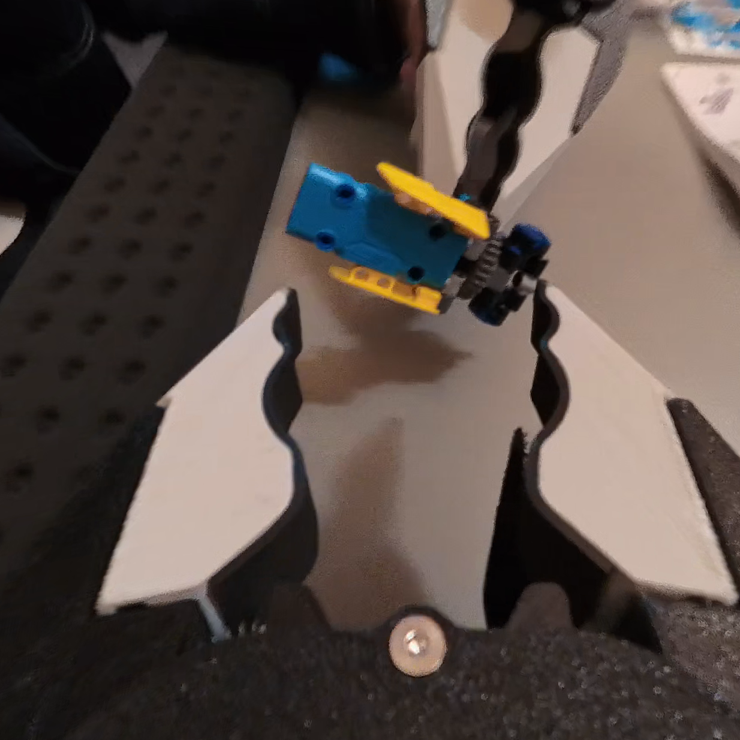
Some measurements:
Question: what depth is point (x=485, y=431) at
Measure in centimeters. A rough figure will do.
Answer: approximately 20 cm

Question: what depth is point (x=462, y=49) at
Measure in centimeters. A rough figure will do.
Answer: approximately 17 cm

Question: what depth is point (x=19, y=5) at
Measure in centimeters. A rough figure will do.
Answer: approximately 30 cm

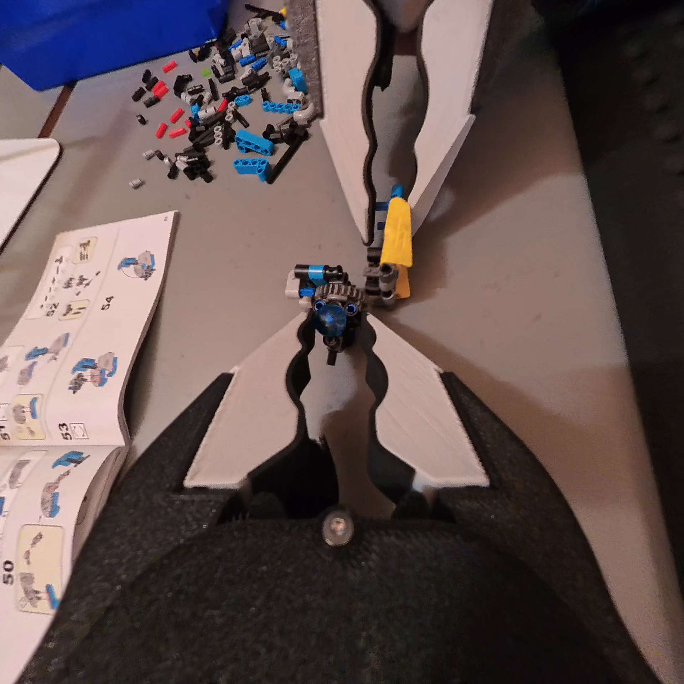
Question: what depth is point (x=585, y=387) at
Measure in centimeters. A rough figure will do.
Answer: approximately 14 cm

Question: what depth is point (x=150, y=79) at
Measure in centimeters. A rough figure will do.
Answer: approximately 31 cm

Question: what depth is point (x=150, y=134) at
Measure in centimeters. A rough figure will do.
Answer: approximately 28 cm

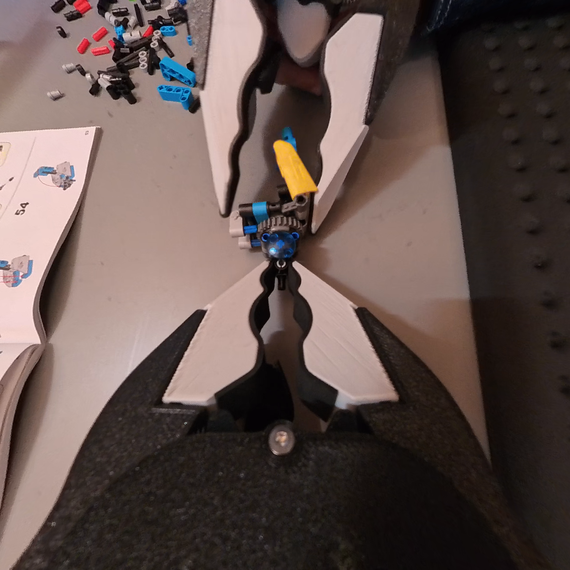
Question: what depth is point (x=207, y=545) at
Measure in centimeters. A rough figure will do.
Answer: approximately 4 cm

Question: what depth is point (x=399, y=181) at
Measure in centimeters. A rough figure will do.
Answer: approximately 18 cm

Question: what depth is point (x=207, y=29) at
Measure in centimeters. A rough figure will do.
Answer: approximately 11 cm

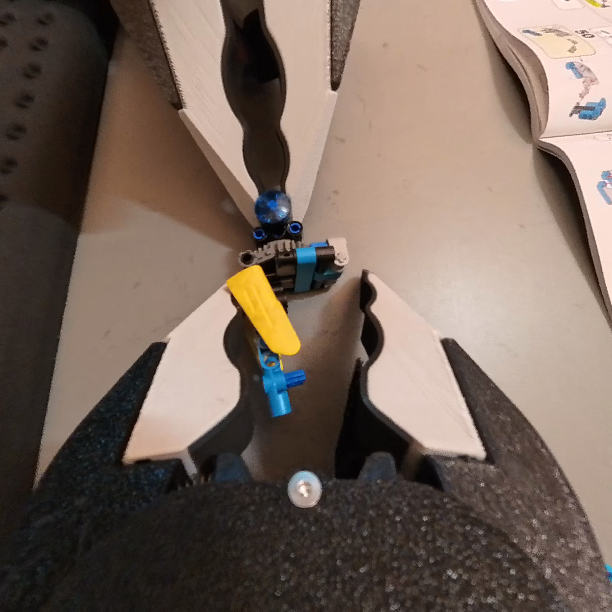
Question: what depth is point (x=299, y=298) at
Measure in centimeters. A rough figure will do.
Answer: approximately 15 cm

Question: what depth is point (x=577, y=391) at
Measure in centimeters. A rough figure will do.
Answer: approximately 14 cm

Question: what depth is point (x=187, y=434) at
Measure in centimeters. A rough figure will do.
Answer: approximately 6 cm

